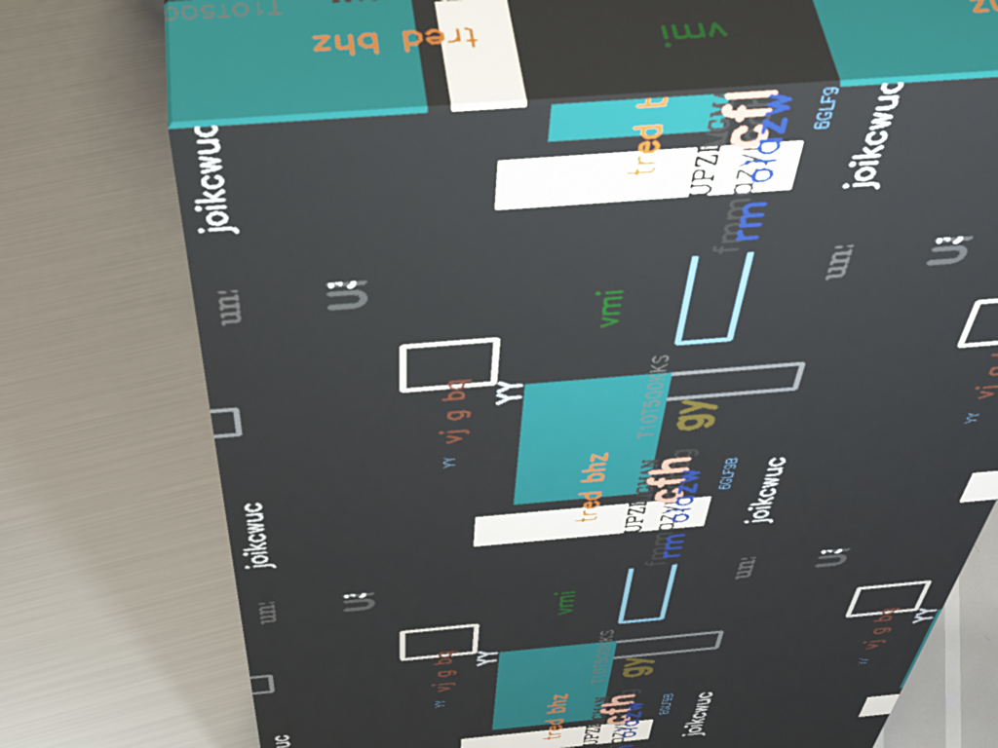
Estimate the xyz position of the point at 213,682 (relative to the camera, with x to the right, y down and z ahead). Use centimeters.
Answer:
(-9.5, 10.3, 59.7)

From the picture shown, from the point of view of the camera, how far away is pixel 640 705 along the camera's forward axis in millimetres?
535

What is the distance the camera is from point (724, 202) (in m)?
0.352

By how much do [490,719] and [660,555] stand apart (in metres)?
0.097

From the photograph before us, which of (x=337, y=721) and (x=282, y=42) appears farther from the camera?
(x=337, y=721)

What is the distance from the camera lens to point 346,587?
45.5cm

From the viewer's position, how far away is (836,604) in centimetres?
49.8

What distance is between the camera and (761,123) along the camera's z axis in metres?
0.335

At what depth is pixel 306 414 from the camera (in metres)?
0.392

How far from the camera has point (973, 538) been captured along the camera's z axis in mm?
477

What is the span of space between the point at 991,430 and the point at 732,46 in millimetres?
147

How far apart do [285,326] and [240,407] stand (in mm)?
29

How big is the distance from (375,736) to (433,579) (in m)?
0.091

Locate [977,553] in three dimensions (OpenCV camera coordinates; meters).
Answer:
(0.171, 0.064, 0.640)

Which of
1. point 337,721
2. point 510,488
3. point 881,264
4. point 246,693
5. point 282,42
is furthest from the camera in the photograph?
point 246,693

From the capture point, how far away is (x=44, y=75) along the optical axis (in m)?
0.761

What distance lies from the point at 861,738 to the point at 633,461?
199 millimetres

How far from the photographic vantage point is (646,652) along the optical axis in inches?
19.94

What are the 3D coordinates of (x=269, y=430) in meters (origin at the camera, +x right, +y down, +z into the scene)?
(-0.051, 0.013, 0.395)

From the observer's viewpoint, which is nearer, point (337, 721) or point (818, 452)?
point (818, 452)

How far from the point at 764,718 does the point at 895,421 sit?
161 mm

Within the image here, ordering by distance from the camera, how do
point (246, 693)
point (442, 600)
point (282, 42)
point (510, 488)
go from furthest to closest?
point (246, 693)
point (442, 600)
point (510, 488)
point (282, 42)

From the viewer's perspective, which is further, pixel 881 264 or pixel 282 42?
pixel 881 264
